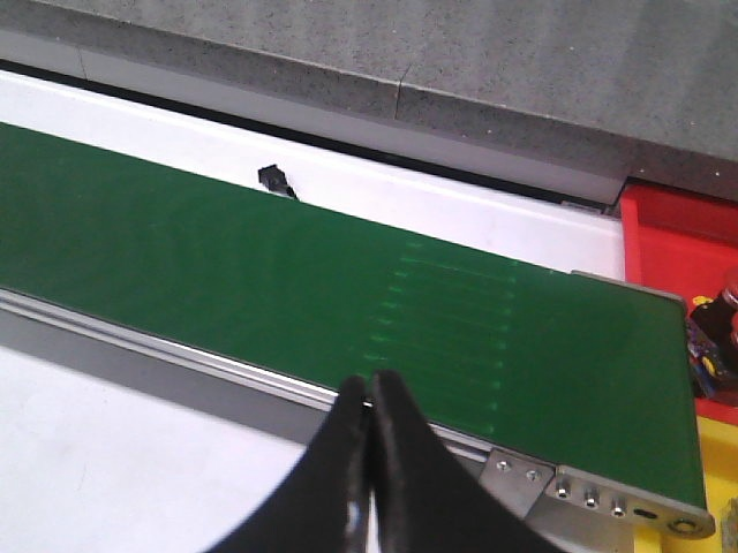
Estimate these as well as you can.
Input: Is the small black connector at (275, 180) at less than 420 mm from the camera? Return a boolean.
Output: false
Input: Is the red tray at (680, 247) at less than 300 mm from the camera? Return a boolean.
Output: false
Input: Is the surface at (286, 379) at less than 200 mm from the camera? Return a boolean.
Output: false
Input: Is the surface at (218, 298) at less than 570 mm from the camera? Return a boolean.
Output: true
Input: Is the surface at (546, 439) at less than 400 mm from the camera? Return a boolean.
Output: true
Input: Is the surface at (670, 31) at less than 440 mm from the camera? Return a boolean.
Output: false
